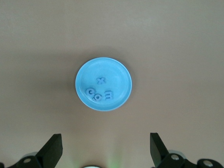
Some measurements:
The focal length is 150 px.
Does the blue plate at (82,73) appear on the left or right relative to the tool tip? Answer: left
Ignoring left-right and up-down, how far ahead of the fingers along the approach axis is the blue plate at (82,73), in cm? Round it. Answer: approx. 37 cm
